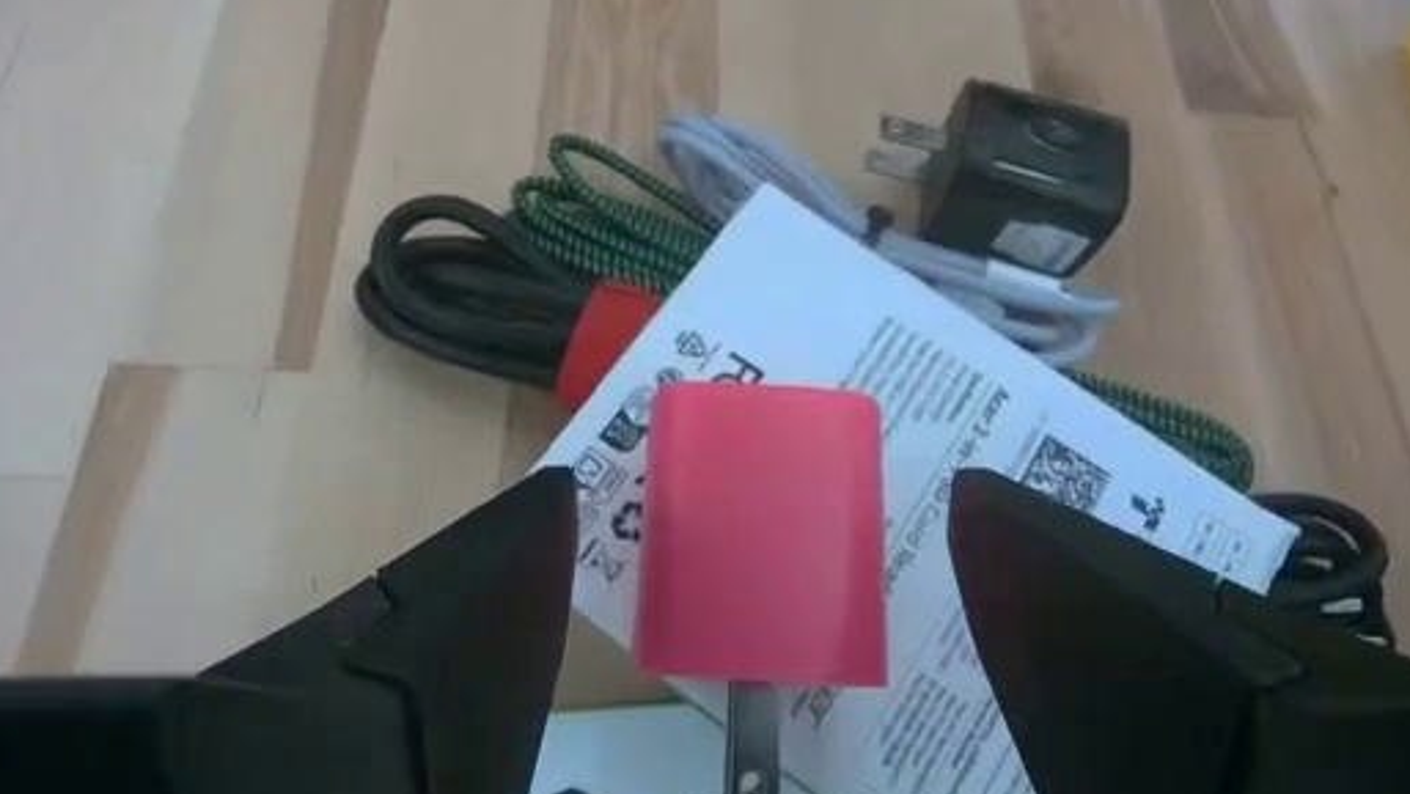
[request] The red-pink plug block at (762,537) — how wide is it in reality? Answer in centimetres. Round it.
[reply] About 3 centimetres.
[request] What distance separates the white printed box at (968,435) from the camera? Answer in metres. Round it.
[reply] About 0.16 metres.
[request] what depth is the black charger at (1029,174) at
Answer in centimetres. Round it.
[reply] About 19 centimetres.
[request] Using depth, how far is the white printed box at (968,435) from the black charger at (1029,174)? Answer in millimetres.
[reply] About 70 millimetres.
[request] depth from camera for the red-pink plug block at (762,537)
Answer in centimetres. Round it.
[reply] About 11 centimetres.
